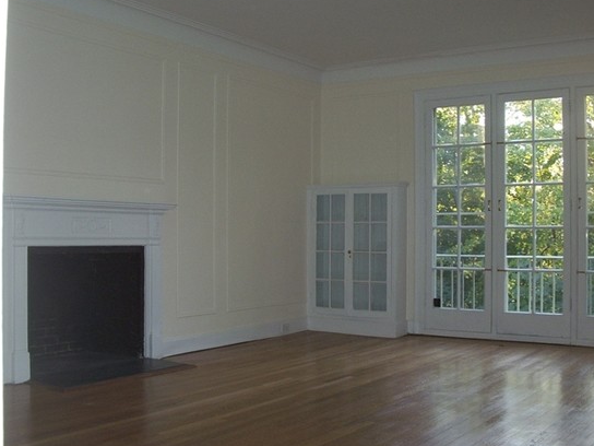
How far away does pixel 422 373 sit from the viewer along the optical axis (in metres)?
5.98

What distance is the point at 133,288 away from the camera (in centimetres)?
652

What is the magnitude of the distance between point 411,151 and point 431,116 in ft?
1.45

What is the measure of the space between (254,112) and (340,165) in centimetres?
141

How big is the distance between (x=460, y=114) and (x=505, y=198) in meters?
1.04

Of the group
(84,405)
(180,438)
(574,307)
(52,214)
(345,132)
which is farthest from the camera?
(345,132)

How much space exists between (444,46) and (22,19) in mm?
4159

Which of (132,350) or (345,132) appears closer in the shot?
(132,350)

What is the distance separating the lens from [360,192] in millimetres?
8322

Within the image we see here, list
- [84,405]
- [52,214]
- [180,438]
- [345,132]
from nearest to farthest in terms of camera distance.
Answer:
[180,438] < [84,405] < [52,214] < [345,132]

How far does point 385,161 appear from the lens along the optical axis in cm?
847

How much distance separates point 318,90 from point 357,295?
245 cm

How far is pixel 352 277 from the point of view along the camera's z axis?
8.34m

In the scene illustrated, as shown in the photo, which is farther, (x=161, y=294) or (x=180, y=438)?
(x=161, y=294)

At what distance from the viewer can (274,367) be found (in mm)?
6232

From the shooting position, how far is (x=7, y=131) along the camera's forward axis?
547 centimetres

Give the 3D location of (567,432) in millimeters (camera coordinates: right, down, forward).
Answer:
(1476, 1142, 4096)

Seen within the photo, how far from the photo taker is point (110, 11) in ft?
20.6

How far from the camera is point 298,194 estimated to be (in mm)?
8516

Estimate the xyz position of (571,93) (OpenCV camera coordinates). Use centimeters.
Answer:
(273, -129, 744)

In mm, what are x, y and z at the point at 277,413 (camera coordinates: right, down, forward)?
(-115, 1154, 4578)

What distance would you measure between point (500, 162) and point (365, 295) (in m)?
2.03

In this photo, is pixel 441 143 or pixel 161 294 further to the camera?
pixel 441 143
